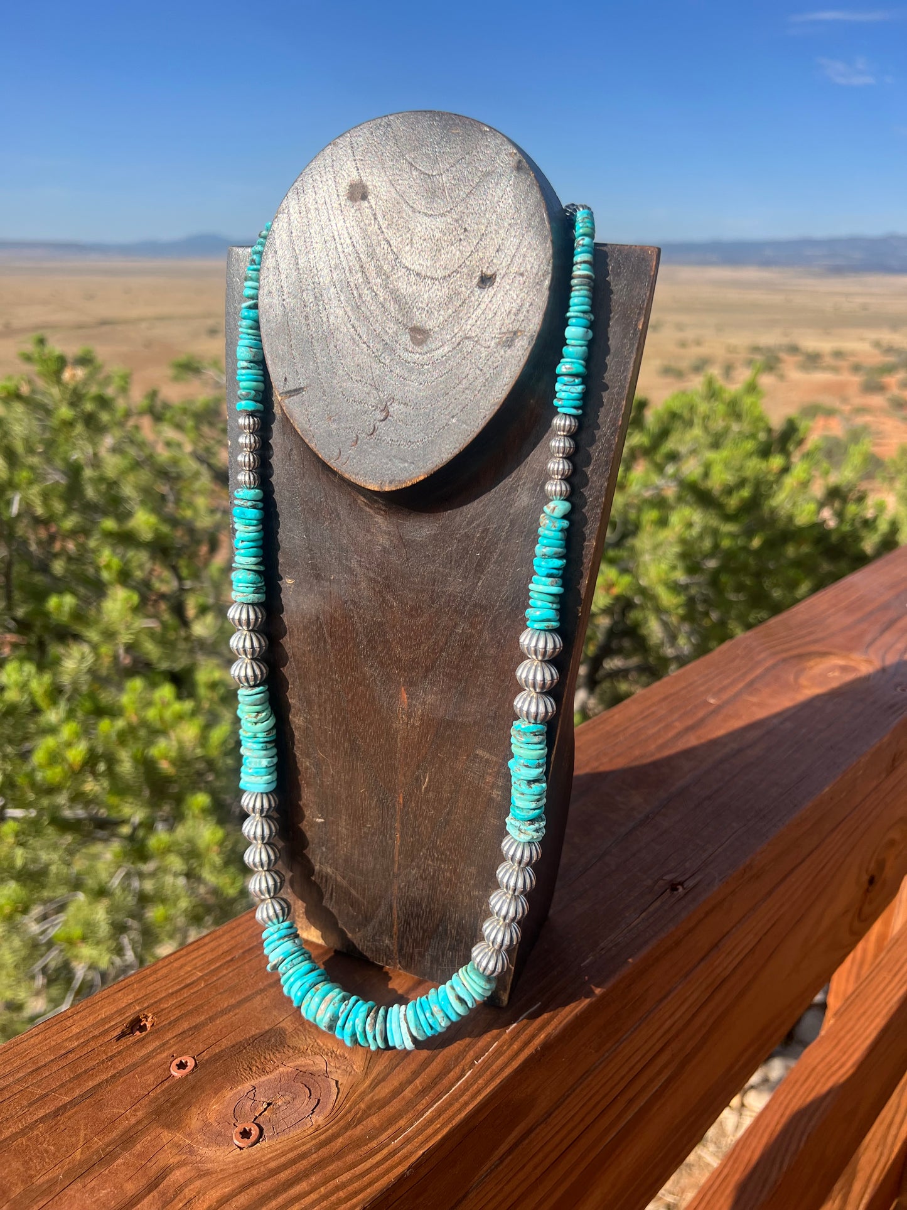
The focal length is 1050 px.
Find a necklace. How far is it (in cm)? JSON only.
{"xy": [524, 732], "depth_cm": 36.4}
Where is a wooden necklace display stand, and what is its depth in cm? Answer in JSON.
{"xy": [420, 517], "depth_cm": 36.2}
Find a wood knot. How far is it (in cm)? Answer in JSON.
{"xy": [285, 1100], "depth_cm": 35.5}
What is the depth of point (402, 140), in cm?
34.6
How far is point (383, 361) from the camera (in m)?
0.347
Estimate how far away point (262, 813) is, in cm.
41.2
